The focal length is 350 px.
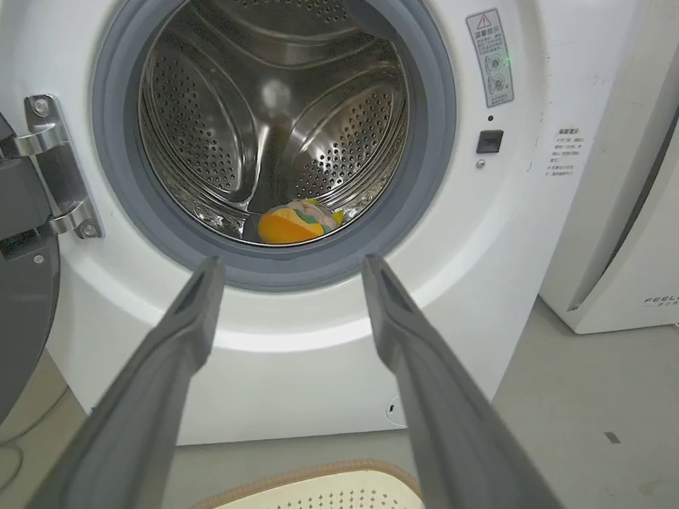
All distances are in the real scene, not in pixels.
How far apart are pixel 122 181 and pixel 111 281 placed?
125 millimetres

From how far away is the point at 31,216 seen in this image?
0.264 metres

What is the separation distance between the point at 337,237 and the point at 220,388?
0.263m

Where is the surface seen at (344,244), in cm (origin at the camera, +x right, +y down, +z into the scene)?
(0.5, -1.2, 43.5)

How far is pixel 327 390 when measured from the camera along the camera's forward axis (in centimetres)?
49.8

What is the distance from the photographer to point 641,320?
78.7 centimetres

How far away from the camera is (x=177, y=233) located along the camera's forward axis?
0.364 meters

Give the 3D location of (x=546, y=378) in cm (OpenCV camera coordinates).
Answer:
(39.7, 24.0, 70.9)

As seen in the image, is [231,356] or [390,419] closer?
[231,356]

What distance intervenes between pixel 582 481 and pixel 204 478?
1.883 ft

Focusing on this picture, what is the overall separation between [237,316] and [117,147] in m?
0.235

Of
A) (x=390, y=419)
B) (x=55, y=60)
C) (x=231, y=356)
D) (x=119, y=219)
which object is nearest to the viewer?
(x=55, y=60)

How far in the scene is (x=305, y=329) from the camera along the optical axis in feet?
1.476

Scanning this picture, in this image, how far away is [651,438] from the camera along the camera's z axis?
1.986 ft

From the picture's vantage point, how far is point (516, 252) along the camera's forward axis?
407mm

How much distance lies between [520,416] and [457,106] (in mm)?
560

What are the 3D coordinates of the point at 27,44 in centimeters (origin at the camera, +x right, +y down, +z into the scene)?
(-25.8, -17.5, 24.4)

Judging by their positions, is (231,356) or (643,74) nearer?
(231,356)

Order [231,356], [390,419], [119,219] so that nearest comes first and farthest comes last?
[119,219] → [231,356] → [390,419]

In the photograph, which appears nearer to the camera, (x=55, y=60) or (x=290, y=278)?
(x=55, y=60)

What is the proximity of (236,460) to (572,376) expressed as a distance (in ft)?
2.120

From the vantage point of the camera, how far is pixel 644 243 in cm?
64.8

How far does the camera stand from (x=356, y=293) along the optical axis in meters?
0.433
